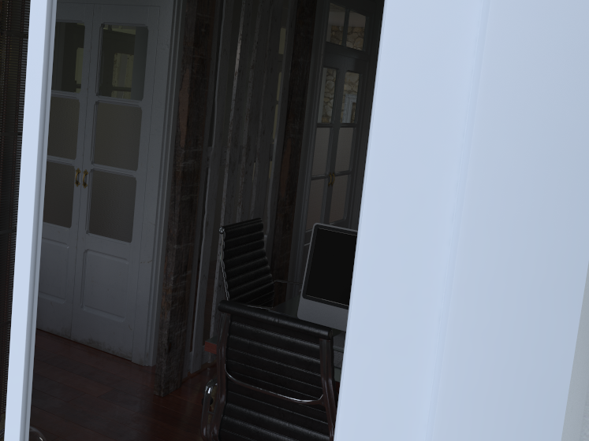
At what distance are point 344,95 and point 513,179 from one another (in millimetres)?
5476

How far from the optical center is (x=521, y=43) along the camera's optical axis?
319 millimetres

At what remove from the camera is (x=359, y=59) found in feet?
19.2

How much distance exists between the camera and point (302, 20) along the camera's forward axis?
4690 millimetres

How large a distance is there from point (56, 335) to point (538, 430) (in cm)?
468

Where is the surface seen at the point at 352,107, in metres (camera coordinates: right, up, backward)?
(0.49, 0.96, -5.90)

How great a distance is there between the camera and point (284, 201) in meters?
4.92

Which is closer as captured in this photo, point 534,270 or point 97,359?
point 534,270

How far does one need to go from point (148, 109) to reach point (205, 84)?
20.6 inches

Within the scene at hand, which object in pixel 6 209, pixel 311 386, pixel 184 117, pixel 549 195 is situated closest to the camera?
pixel 549 195

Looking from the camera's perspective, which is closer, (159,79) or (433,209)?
(433,209)

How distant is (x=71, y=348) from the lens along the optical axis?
4479 mm

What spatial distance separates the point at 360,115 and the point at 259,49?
1.94m

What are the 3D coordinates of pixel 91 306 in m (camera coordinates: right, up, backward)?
(-1.31, -0.55, -4.50)

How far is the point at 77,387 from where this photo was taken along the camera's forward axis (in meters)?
3.95

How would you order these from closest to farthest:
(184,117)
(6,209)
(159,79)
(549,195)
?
(549,195) → (6,209) → (184,117) → (159,79)

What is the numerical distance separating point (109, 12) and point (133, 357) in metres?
2.14

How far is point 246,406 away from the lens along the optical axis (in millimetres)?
2601

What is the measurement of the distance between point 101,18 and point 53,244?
59.8 inches

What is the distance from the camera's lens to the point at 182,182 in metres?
3.74

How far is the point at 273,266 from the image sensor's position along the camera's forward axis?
16.5ft

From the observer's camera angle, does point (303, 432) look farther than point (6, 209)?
No

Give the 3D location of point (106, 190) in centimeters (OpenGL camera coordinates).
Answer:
(-119, 19, -435)
